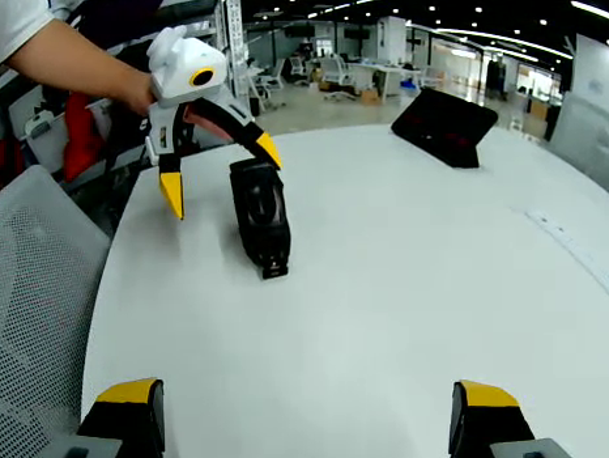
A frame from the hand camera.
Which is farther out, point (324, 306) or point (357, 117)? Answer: point (357, 117)
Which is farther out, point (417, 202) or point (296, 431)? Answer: point (417, 202)
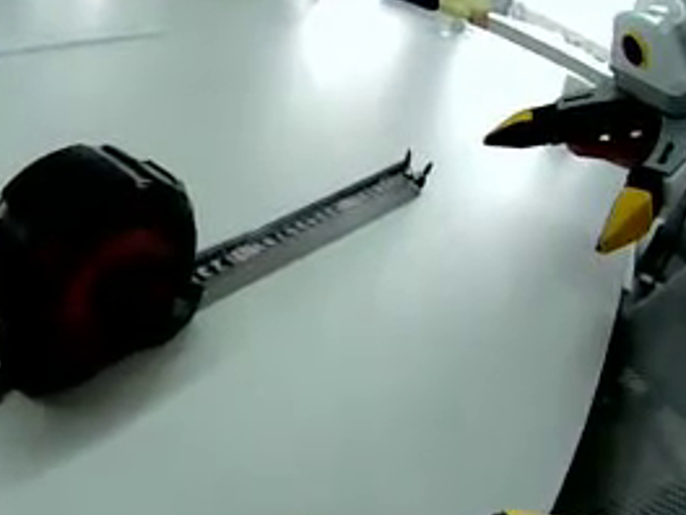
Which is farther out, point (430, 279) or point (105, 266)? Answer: point (430, 279)
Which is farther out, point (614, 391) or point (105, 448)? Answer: point (614, 391)
